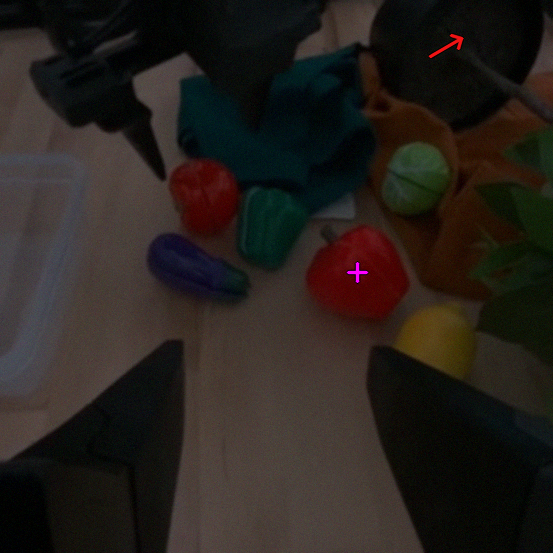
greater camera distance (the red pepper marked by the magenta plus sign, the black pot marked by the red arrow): The black pot.
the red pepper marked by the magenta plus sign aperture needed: 58 mm.
